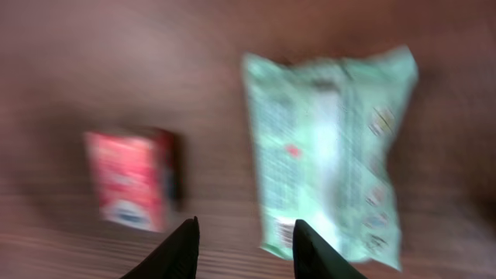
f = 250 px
How far past the fingertips, in the pointing direction, is the package @ <129, 155> (centimetres)?
8.5
Is the package @ <129, 155> leftward or rightward of the gripper?
left
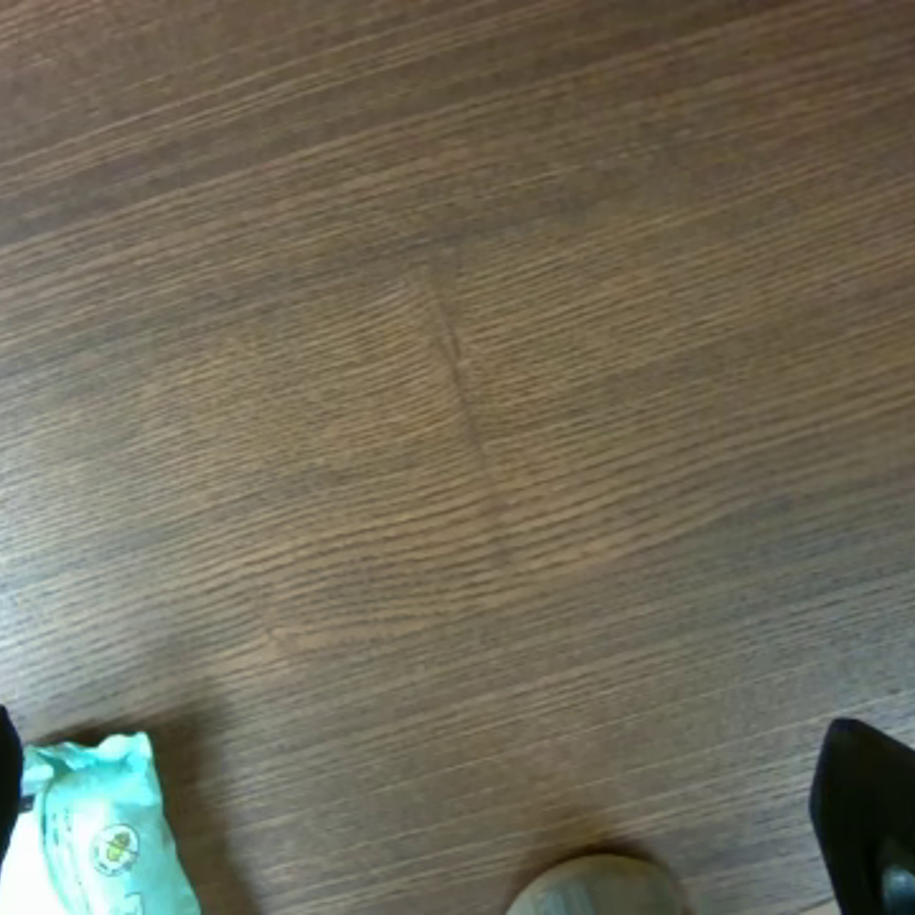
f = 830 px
How far past the fingertips, in the pointing direction, is the teal packet @ <105, 840> (centimetres)?
8.1
Is the teal packet @ <105, 840> leftward or rightward of the gripper?
left
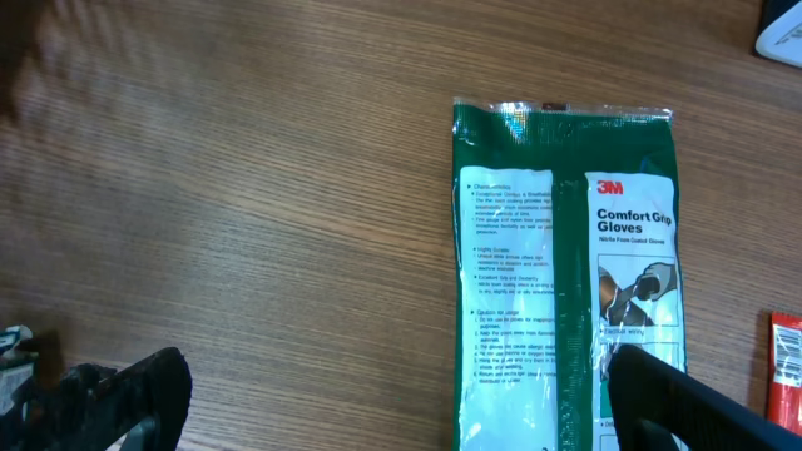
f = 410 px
How far past the fingertips, in the pointing direction, is the red snack packet @ <781, 338> (centimetres)?
11.2
Is the red snack packet @ <781, 338> leftward or rightward of the gripper?
right
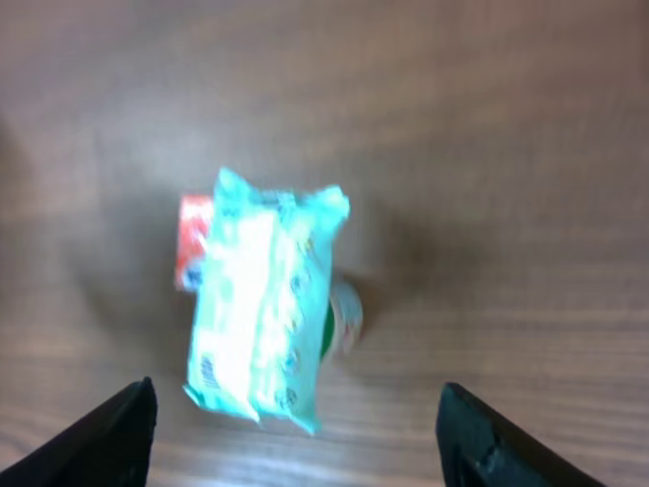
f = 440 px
How far past the fingertips, in the pointing direction, is the teal packet @ <275, 227> (centimetres)?
12.3
Is the red snack packet @ <196, 204> leftward or rightward of the gripper?
left
